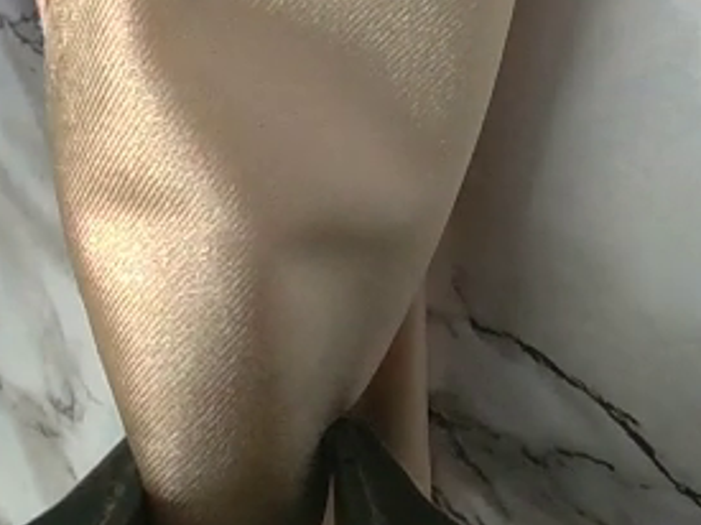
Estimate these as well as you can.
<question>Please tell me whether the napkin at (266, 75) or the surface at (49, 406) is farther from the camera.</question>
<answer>surface at (49, 406)</answer>
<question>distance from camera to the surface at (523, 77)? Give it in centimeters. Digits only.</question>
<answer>12</answer>
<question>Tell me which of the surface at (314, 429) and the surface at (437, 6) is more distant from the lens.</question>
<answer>surface at (314, 429)</answer>
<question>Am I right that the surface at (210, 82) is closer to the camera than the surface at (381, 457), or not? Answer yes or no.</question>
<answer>Yes</answer>
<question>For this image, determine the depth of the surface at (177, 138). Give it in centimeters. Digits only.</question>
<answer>10</answer>
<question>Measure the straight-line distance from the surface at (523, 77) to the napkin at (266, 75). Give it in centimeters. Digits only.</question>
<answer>3</answer>
